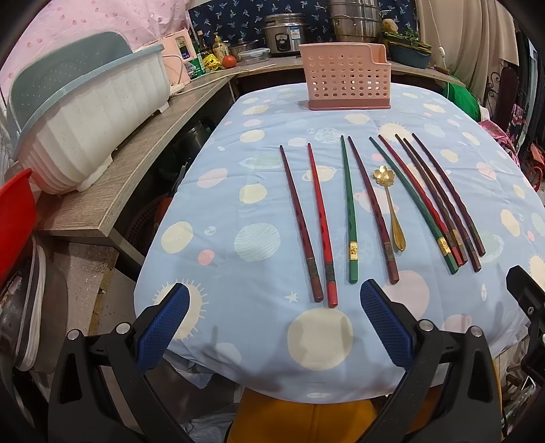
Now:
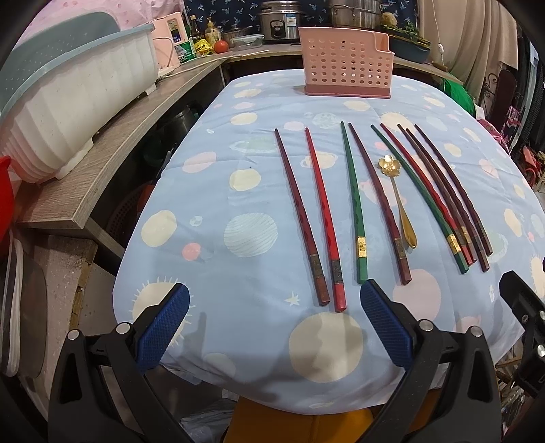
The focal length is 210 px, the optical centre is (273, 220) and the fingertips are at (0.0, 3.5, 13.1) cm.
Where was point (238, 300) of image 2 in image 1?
[245, 298]
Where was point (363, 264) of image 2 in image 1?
[354, 266]
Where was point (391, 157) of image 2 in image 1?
[386, 167]
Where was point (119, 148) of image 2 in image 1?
[139, 165]
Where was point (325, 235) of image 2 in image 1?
[321, 241]
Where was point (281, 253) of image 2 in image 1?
[283, 258]
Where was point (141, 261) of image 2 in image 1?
[160, 266]
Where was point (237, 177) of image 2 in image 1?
[246, 192]
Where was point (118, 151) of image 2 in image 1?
[138, 168]
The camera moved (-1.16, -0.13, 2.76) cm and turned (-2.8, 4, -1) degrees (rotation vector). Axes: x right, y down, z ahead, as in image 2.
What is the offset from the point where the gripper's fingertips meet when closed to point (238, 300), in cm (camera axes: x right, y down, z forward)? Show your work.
In image 1: (245, 298)
Lens distortion: too large to triangulate
Depth by eye ≈ 15.0 cm
Right of the camera ≈ -2.7 cm
Down from the camera ≈ 6.1 cm
Offset = (right, down, depth) − fingertips = (-2.7, 6.1, 15.0) − (0.0, 3.5, 13.1) = (-2.7, 2.6, 1.9) cm
Would closing now pinch that exact spot? no
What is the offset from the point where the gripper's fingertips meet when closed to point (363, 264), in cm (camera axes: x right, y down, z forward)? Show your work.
In image 1: (354, 266)
Lens distortion: small
Without the rotation = (354, 266) rotated by (2.8, -4, 1) degrees = (336, 256)
Disparity in x = 336 − 363 = -27 px
Pixels from centre = 336 − 273 = 63 px
Depth = (focal length × move right − pixels from centre × move ahead) ÷ disparity = (210 × (-1.16) − 63 × 2.76) ÷ (-27) = (-243.6 − 173.88) ÷ (-27) = -417.48 ÷ (-27) = 15.5 cm
Right of the camera ≈ 7.3 cm
Down from the camera ≈ 3.5 cm
Offset = (right, down, depth) − fingertips = (7.3, 3.5, 15.5) − (0.0, 3.5, 13.1) = (7.3, 0.0, 2.4) cm
Would closing now pinch that exact spot? no
